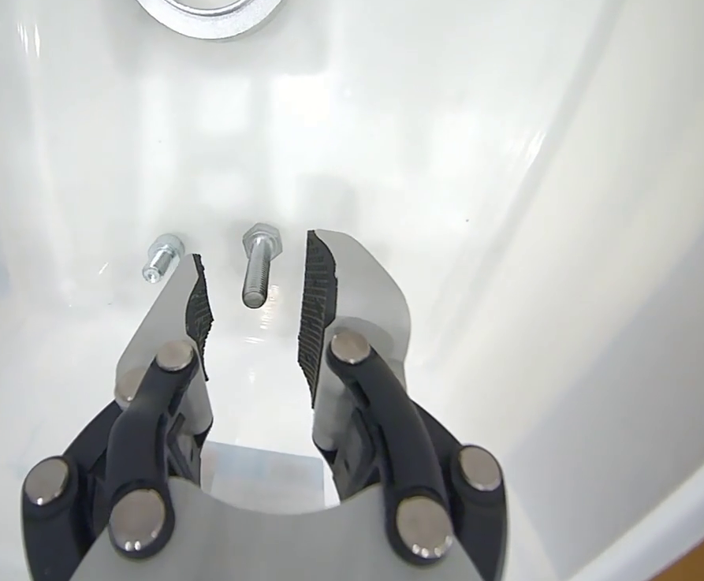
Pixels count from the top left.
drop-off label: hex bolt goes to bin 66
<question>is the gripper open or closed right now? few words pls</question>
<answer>Open, holding nothing</answer>
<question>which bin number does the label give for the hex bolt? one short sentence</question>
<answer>The label says the hex bolt goes to bin 66.</answer>
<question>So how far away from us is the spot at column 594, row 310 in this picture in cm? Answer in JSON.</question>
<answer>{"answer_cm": 18.8}</answer>
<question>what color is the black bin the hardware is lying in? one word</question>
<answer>White</answer>
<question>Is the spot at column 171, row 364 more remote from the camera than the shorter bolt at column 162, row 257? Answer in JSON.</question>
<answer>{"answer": false}</answer>
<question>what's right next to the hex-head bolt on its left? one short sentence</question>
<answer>A shorter metal fastener with a round head lies to the left of the hex-head bolt.</answer>
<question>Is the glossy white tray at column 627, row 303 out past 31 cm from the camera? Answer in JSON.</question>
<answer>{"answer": false}</answer>
